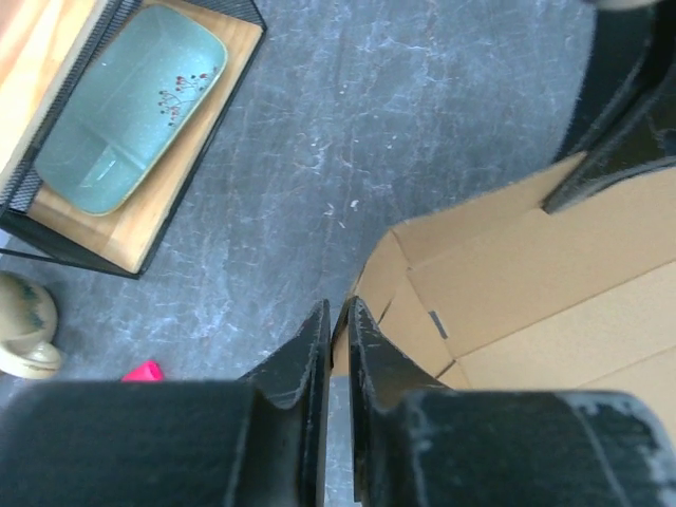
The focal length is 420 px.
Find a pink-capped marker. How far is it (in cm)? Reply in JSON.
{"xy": [149, 372], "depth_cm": 38.4}
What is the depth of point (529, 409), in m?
0.032
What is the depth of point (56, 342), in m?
0.423
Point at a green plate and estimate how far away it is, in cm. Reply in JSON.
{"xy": [132, 100], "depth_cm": 42.5}
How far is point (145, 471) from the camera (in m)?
0.030
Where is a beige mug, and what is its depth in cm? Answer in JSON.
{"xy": [29, 356], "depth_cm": 36.0}
